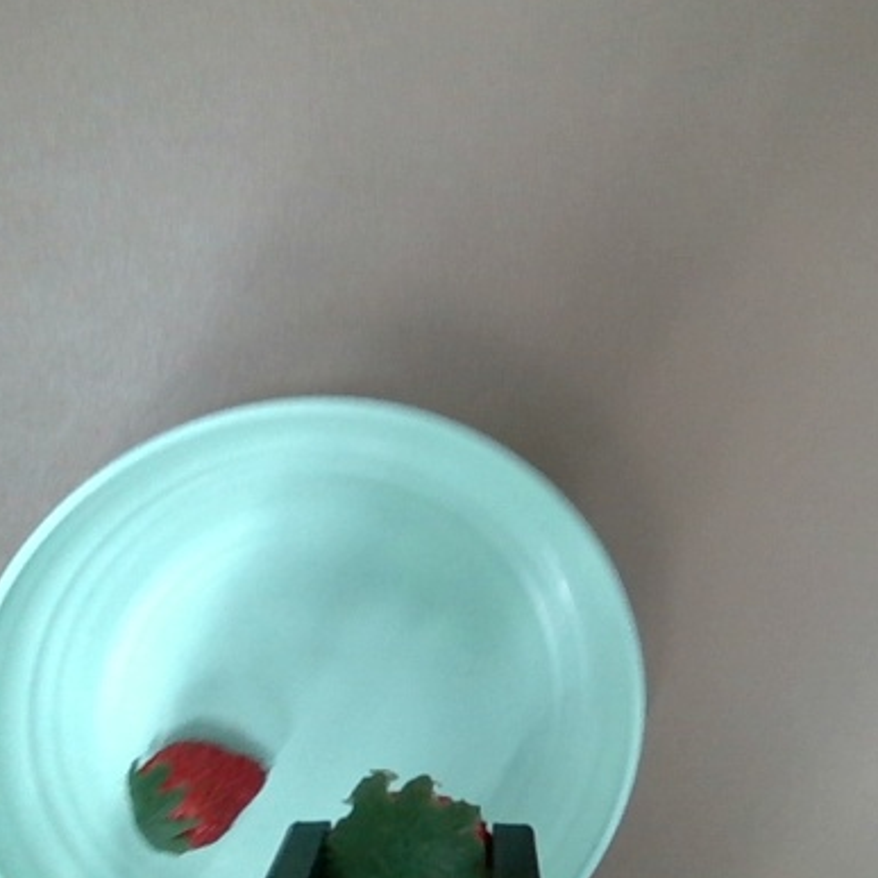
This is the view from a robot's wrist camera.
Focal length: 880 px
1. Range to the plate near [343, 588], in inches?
10.6 in.
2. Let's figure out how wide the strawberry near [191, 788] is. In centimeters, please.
3.7 cm.
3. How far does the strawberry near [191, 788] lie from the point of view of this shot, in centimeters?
24.3 cm.
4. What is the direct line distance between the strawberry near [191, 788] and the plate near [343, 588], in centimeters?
7.2 cm.
